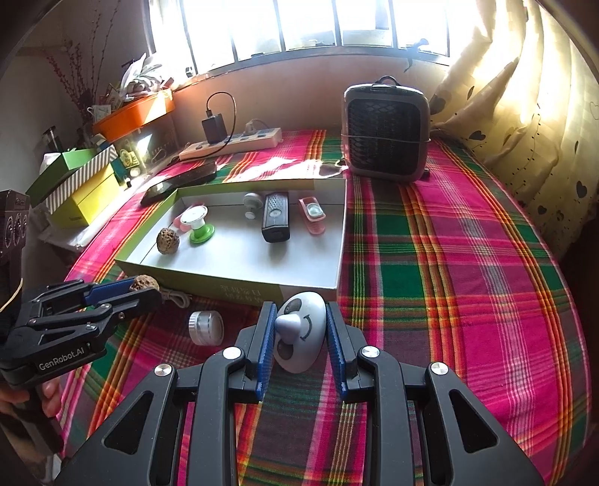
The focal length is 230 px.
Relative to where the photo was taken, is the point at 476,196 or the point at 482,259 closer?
the point at 482,259

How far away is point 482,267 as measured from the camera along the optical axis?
171 mm

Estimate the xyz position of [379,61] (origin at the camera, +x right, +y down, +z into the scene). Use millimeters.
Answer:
(188, -438, 371)

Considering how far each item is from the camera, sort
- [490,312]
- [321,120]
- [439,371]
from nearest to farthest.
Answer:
[439,371]
[490,312]
[321,120]

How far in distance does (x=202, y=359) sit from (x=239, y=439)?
6.8cm

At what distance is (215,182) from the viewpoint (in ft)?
1.190

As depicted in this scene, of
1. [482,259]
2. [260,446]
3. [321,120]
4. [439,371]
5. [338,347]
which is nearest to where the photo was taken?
[439,371]

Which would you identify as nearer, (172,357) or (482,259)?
(172,357)

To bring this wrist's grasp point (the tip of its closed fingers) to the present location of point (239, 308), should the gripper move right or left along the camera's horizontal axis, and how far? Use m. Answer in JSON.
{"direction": "left", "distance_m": 0.049}

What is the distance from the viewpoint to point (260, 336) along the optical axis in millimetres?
89

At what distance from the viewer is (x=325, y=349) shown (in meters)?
0.150

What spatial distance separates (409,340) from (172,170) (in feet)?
1.873

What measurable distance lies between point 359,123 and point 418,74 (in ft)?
1.118

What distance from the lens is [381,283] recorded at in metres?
0.181

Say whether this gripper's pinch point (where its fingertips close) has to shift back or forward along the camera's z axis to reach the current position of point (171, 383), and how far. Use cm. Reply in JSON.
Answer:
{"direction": "back", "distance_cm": 7.0}

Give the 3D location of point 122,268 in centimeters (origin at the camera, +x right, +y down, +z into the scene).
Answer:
(-19.6, 1.9, 20.3)

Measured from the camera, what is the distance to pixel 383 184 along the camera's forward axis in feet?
0.938

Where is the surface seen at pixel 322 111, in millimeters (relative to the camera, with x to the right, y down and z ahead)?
(61, -349, 502)

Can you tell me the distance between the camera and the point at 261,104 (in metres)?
0.521

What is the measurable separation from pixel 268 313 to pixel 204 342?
76 mm

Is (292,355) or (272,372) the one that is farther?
(272,372)

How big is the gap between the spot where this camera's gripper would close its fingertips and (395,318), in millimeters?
79

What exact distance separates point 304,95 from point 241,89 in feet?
0.579

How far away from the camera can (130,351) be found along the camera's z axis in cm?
15.8

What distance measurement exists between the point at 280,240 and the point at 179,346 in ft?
0.449

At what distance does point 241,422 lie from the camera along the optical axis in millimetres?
118

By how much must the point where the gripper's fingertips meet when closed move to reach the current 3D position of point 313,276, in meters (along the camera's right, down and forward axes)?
(0.012, -0.015, 0.065)
